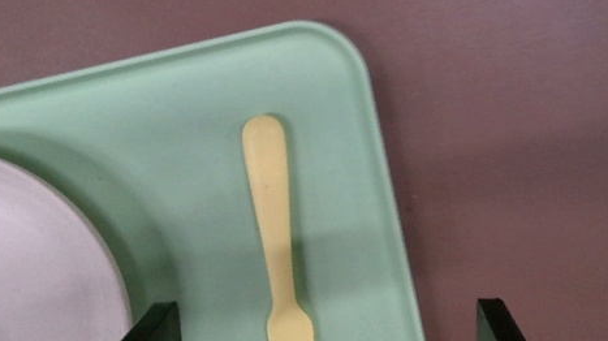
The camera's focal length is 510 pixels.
In the pointing direction, the distance still to close between the jaws and the tray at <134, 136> is 0.108 m.
In the end effector's own frame, reaching the plate at <37, 307> takes a move of 0.169 m left, 0.055 m down and 0.109 m forward.
The fork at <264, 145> sits 0.115 m from the gripper's fingertips.
To line the gripper up with the tray, it needs to move 0.108 m left.
